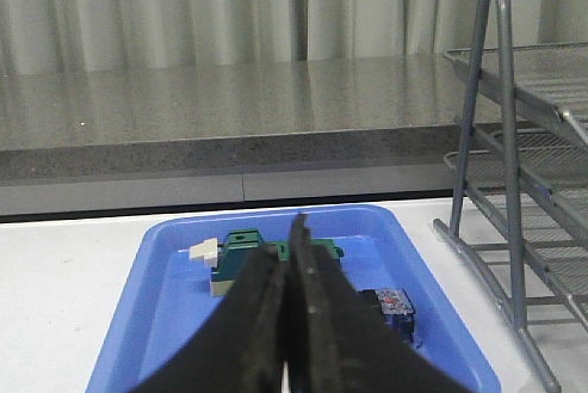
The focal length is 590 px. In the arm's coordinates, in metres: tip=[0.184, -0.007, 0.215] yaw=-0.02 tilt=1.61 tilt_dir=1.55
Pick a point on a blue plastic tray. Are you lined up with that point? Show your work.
Blue plastic tray: at (160, 296)
Spot straight below the gripper: below the picture
Gap right in the picture ≈ -0.115 m
Gap up in the picture ≈ 0.370 m
Picture right, in the arm's axes = (cos(yaw), sin(yaw)) = (cos(-0.02), sin(-0.02)) = (1.000, -0.020)
Picture up, in the arm's axes = (-sin(yaw), cos(yaw)) = (0.020, 1.000)
Move = gap right · picture right + gap up · picture up = -0.115 · (1.000, -0.020) + 0.370 · (0.020, 1.000) = (-0.108, 0.372) m
New position = tip + move = (0.184, -0.007) + (-0.108, 0.372) = (0.076, 0.365) m
Distance to move = √((-0.108)² + 0.372²) = 0.387 m
Lined up (within 0.02 m)? 0.387 ≥ 0.02, so no
